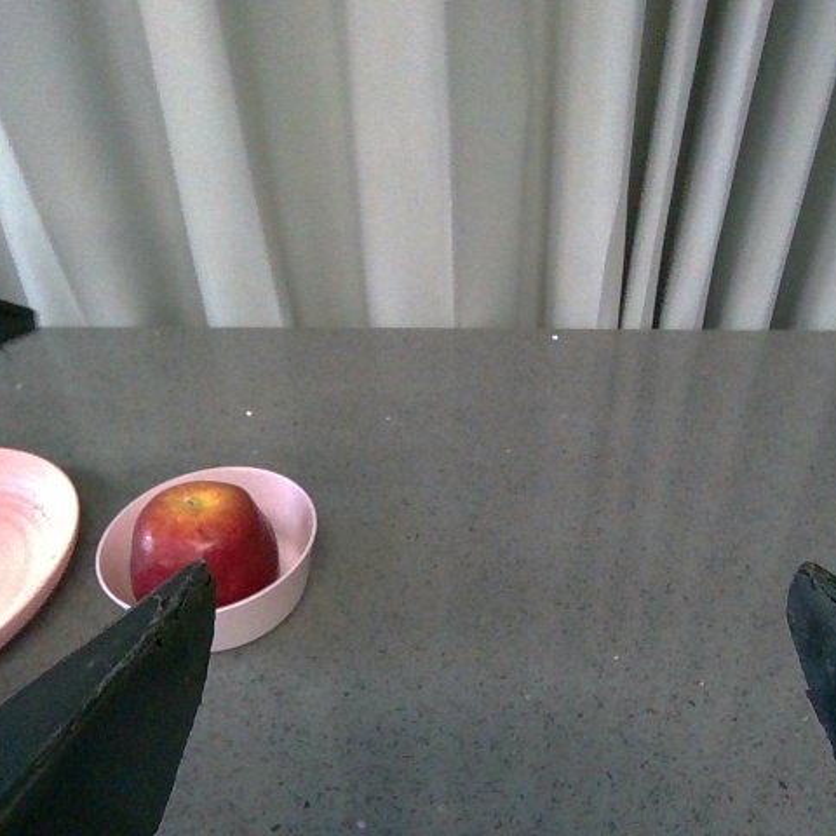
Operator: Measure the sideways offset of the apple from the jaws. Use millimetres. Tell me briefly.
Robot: 132 mm to the left, more or less.
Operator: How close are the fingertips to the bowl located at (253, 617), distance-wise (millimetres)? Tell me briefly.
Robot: I estimate 297 mm.
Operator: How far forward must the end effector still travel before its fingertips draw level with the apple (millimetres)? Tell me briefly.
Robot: Around 210 mm forward.
